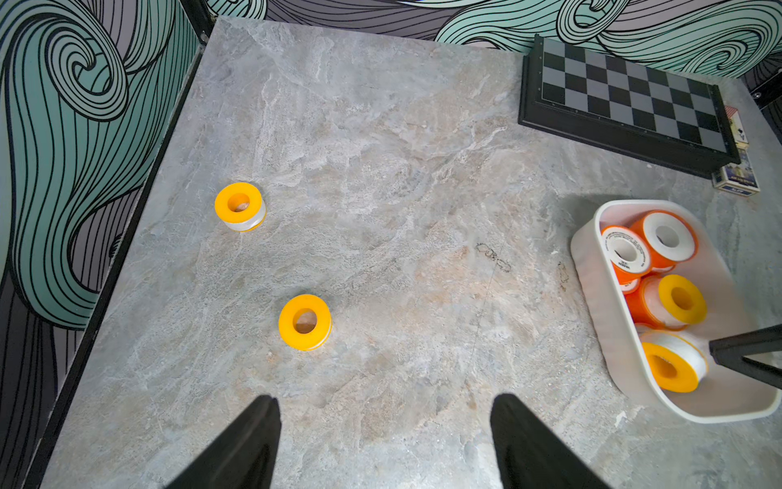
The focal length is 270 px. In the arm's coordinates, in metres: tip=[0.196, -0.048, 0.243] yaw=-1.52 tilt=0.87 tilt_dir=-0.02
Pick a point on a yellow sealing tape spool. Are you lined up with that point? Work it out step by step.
Yellow sealing tape spool: at (308, 302)
Going straight down, the gripper lands at: (368, 379)
Error right in the picture ≈ -0.075 m
Error up in the picture ≈ 0.081 m
Picture right, in the arm's axes = (cos(yaw), sin(yaw)) = (cos(-1.52), sin(-1.52)) = (0.051, -0.999)
Picture up, in the arm's axes = (-sin(yaw), cos(yaw)) = (0.999, 0.051)
Move = error right × picture right + error up × picture up = -0.075 × (0.051, -0.999) + 0.081 × (0.999, 0.051) = (0.077, 0.079) m
New position = tip + move = (0.196, -0.048) + (0.077, 0.079) = (0.273, 0.031) m
Length of the move = √(0.077² + 0.079²) = 0.110 m
Lined up (within 0.02 m)? 0.110 ≥ 0.02, so no
